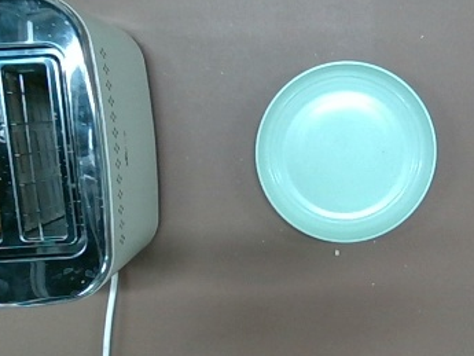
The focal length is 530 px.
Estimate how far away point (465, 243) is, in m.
0.628
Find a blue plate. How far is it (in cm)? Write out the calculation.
Position in the image: (346, 147)
Opposite edges: (256, 152), (436, 152)
Size in the image = 436 − 256 = 180 px
Real size ≈ 19.8 cm
Depth = focal length × real size / size in the image = 530 × 19.8 / 180 = 58.3 cm
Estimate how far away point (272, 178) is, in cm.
59.2
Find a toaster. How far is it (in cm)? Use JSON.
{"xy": [57, 76], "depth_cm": 40.5}
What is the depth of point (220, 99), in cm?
59.2
